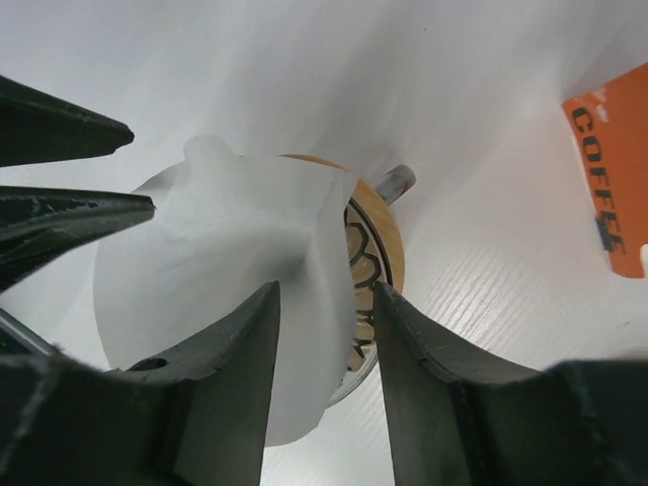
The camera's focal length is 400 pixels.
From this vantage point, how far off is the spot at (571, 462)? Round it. It's about 3 cm away.
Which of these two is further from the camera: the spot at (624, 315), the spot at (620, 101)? I'd go with the spot at (624, 315).
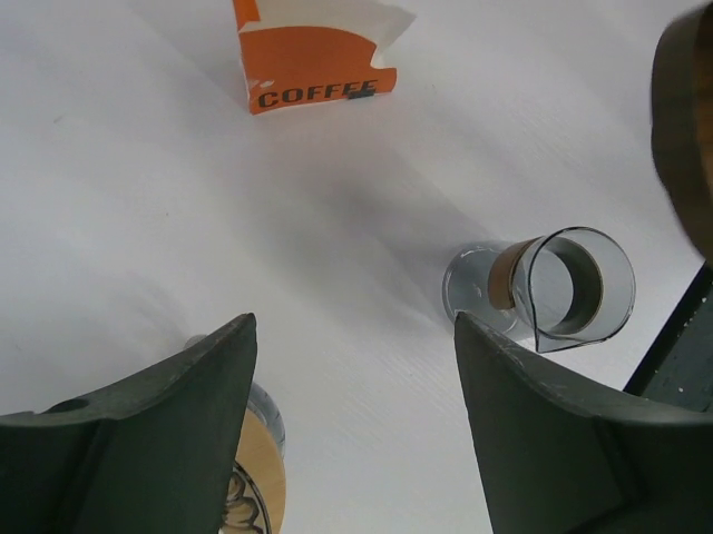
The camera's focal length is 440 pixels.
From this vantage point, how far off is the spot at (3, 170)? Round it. It's about 33 cm away.
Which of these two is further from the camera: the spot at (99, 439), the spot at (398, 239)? I'd go with the spot at (398, 239).
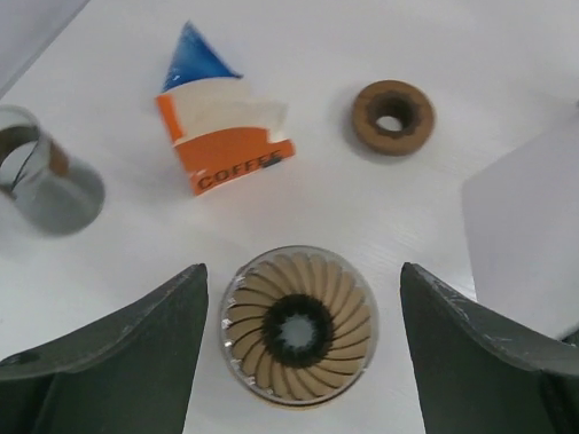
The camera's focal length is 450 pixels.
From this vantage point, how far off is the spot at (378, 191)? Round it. It's about 52 cm away.
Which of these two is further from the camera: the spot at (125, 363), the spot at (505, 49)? I'd go with the spot at (505, 49).
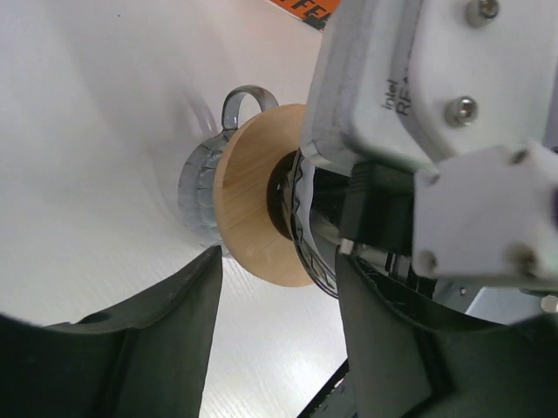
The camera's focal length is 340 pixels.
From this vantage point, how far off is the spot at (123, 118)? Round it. It's about 26 cm away.
